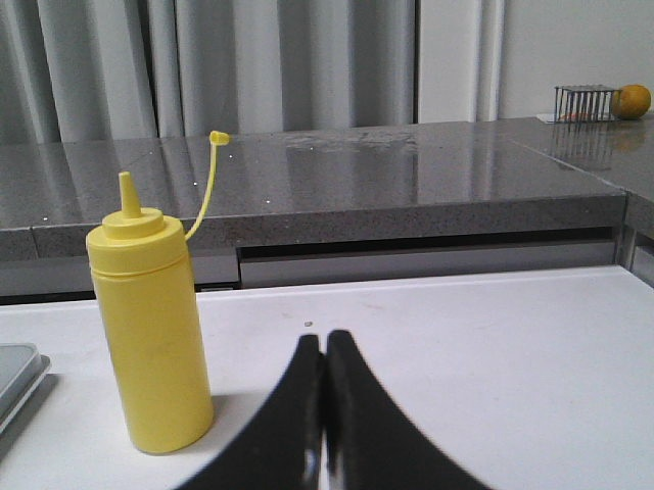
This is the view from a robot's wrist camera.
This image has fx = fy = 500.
Input: Hey, which is nearer the camera, the point at x=582, y=78 or the point at x=472, y=427?
Output: I'd say the point at x=472, y=427.
Input: Give the 3D distance separating the point at x=50, y=209 and the point at x=120, y=315.
Output: It's about 38.7 centimeters.
Input: Tell me the distance between the point at x=652, y=69 and the point at x=582, y=78.
Output: It comes to 15.3 centimeters.
Input: depth of the point at x=50, y=209
Output: I'd estimate 63.7 centimeters.
Input: Give me the range from the camera to the point at x=120, y=315.
Output: Estimated at 32.4 centimeters.
Input: Between the point at x=652, y=69 and the point at x=553, y=210, which is at greater depth?
Output: The point at x=652, y=69, by depth.
Input: Along the viewing direction, how far away is the point at x=47, y=414?
Output: The point at x=47, y=414 sits about 41.2 centimeters away.
